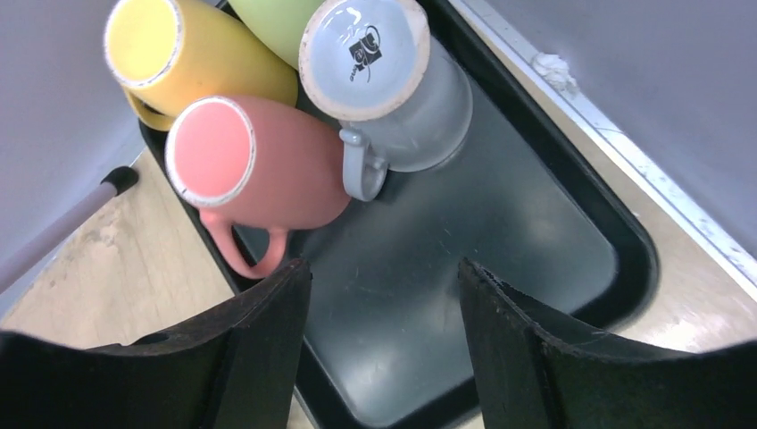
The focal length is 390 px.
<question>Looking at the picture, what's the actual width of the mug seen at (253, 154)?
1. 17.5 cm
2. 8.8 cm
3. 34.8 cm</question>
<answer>2</answer>
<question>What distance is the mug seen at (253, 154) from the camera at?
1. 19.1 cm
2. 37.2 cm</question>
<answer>1</answer>
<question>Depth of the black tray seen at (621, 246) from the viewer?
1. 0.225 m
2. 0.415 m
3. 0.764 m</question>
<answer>1</answer>
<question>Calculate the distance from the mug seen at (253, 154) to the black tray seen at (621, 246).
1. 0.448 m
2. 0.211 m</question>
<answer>2</answer>
